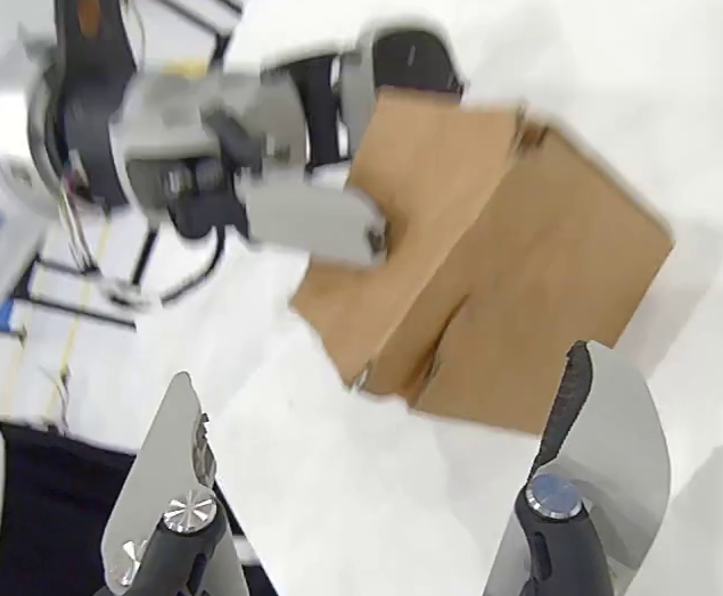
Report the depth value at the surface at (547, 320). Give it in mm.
The depth is 165 mm.
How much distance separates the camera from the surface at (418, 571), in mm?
I'd say 223 mm.
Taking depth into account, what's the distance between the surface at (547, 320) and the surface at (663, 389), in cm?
Just about 4.7 cm.
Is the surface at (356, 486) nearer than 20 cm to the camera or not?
No.
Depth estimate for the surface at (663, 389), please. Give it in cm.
17.0 cm or so.
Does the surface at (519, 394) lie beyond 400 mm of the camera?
No.
